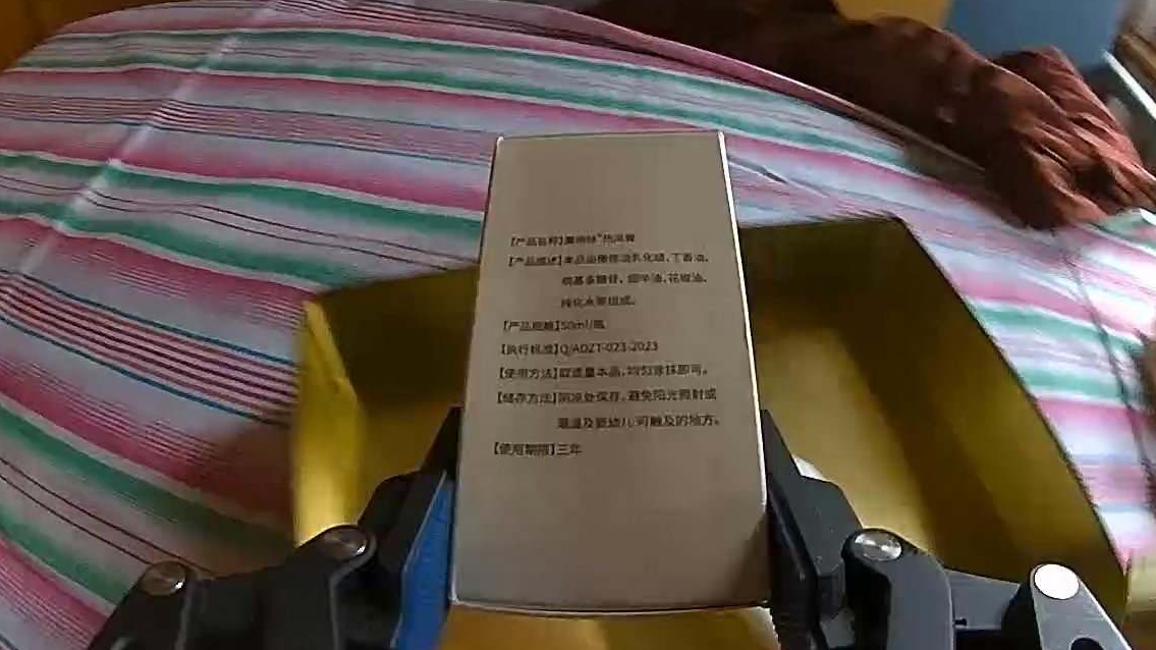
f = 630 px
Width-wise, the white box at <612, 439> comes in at 4.8 cm.
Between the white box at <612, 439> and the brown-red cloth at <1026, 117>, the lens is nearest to the white box.
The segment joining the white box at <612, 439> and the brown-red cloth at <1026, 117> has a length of 45.2 cm.
